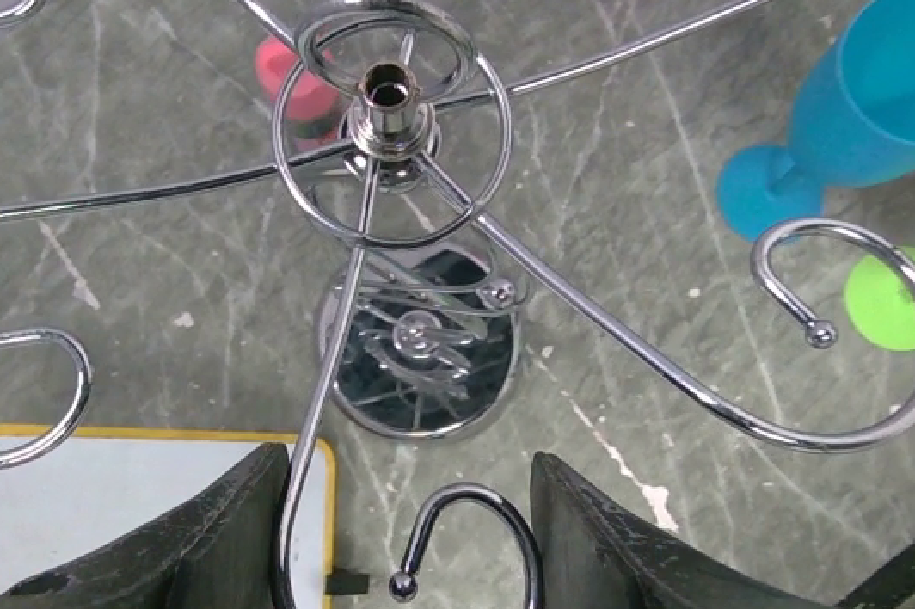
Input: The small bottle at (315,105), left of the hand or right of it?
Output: left
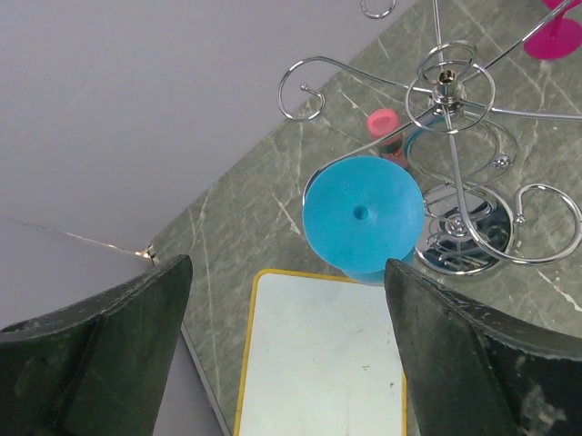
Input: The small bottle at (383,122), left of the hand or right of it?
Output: right
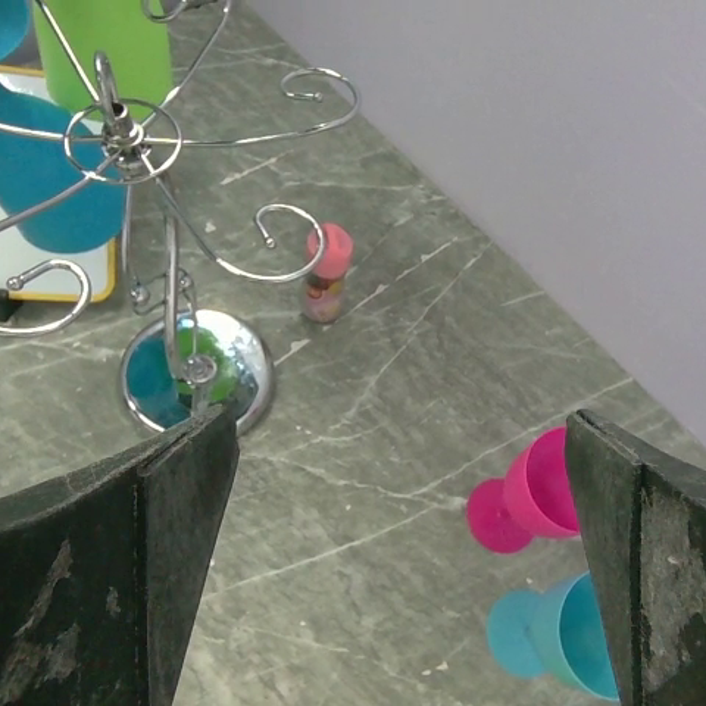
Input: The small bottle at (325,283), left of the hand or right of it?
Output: left
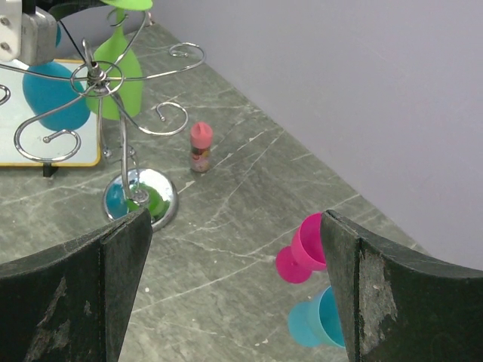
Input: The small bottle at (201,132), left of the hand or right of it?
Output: left
